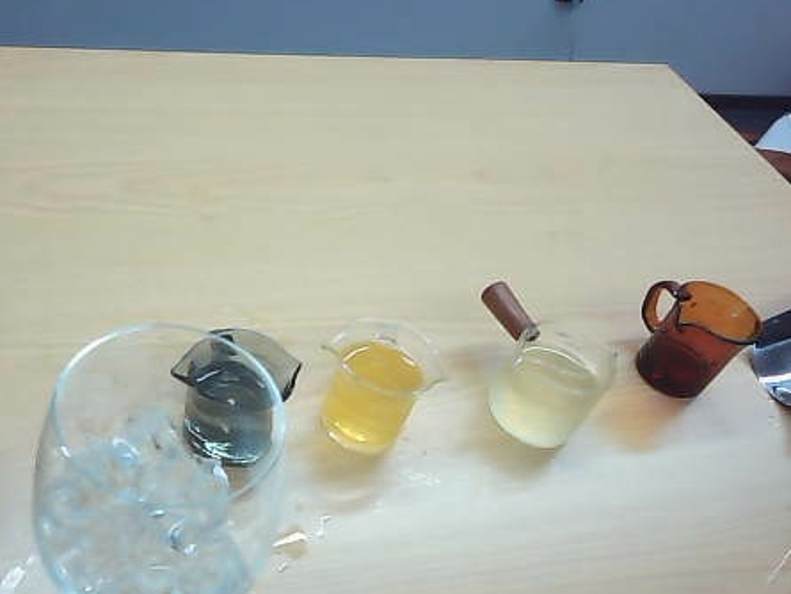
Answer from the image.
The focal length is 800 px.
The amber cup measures eight centimetres across.
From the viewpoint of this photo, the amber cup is fifty-four centimetres away.
